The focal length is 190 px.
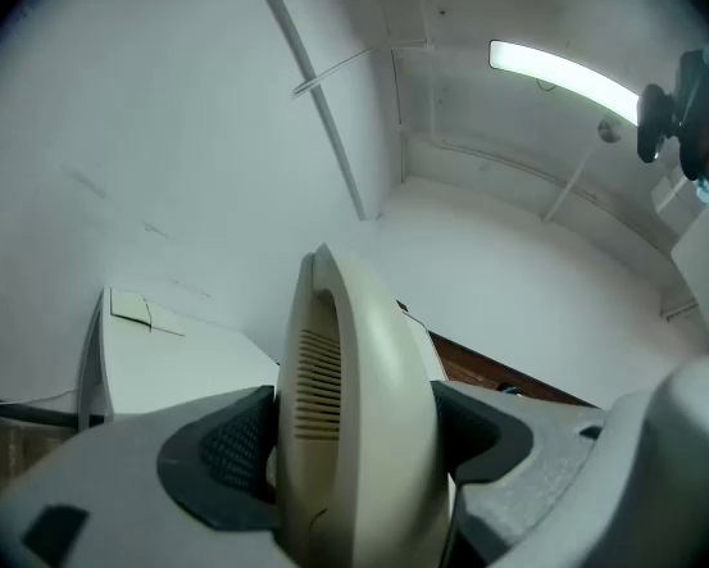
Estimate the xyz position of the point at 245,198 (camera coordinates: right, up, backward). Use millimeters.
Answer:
(-556, 446, -874)

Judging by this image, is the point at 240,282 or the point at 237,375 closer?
the point at 237,375

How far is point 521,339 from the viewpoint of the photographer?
135.9 centimetres

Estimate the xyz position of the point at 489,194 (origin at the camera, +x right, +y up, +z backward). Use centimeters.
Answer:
(159.2, 107.8, -193.1)

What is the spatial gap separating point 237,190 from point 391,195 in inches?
71.63

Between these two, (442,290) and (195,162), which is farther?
(442,290)

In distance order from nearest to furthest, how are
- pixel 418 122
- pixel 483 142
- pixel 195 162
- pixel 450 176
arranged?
1. pixel 195 162
2. pixel 483 142
3. pixel 418 122
4. pixel 450 176

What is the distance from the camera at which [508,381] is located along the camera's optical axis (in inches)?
52.83

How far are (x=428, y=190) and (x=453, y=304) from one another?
142.0 cm

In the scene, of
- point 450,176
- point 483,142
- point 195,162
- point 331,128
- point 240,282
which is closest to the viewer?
point 195,162

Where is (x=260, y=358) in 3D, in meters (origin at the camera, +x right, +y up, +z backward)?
(-0.514, -0.407, -0.956)

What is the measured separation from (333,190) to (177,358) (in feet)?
4.743

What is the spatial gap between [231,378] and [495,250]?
2285 millimetres

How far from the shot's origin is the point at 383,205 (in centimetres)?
214.8

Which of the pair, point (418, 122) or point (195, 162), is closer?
point (195, 162)

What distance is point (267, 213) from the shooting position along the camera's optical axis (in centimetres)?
102.4

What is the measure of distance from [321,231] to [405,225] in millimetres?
978

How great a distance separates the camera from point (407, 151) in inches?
79.50

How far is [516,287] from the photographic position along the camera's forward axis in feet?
4.998

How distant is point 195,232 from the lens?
715mm

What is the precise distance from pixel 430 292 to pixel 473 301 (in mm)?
404

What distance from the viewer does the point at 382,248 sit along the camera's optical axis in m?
1.947

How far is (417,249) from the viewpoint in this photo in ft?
6.117
